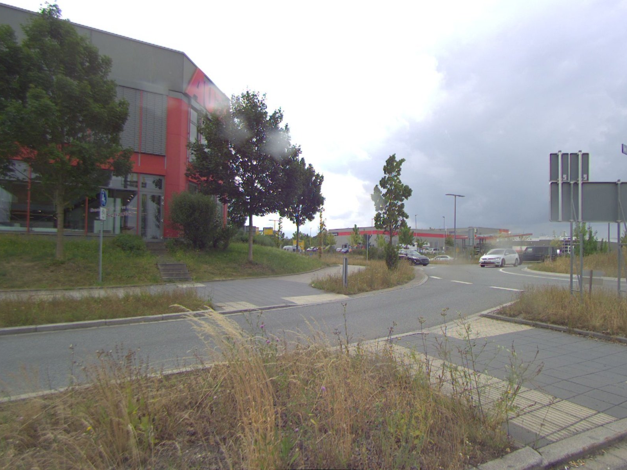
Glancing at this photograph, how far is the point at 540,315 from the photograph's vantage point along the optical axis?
7.16 m

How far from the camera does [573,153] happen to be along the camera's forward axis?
8731 mm

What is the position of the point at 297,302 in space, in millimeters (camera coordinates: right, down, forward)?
(-431, 1710, 10190)

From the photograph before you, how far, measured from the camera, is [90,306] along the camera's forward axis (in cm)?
821

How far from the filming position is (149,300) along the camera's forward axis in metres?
9.55

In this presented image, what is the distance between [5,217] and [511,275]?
25688 millimetres

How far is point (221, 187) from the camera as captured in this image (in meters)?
17.0

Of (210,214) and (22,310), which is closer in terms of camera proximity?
(22,310)

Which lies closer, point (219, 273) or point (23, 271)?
point (23, 271)

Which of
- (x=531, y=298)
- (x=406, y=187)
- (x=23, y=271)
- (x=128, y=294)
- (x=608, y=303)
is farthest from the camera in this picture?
(x=406, y=187)

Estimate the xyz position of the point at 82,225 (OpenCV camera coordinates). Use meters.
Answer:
(-12.09, -0.45, 20.49)

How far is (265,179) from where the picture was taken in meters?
18.3

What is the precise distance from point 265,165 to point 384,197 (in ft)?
21.7

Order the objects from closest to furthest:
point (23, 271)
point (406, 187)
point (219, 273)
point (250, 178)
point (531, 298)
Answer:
point (531, 298)
point (23, 271)
point (219, 273)
point (250, 178)
point (406, 187)

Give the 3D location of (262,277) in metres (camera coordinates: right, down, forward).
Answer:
(-2.03, 1.64, 15.42)

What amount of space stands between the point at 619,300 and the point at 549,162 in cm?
326

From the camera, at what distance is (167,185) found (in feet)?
74.5

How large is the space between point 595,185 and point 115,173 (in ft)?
52.6

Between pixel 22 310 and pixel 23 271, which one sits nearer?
pixel 22 310

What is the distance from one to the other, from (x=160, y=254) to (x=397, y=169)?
12.7m

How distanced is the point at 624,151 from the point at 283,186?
1341cm

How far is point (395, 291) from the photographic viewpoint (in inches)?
485

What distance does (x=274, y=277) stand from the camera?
1596 centimetres
